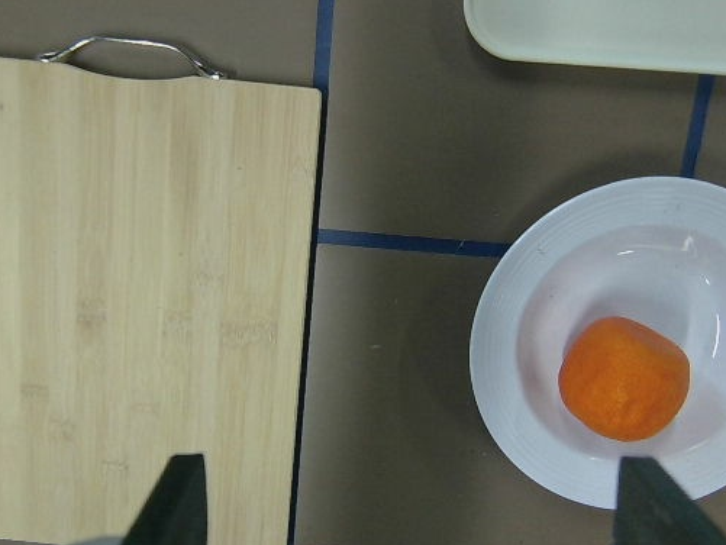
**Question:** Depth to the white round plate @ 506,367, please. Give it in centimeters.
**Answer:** 44.1 centimeters

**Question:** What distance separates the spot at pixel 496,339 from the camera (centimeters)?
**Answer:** 43.4 centimeters

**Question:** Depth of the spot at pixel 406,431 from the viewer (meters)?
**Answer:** 0.482 meters

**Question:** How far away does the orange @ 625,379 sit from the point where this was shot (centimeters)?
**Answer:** 40.4 centimeters

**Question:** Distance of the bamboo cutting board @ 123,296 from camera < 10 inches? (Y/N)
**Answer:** N

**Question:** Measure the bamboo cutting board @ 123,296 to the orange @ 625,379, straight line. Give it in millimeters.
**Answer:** 319 millimeters

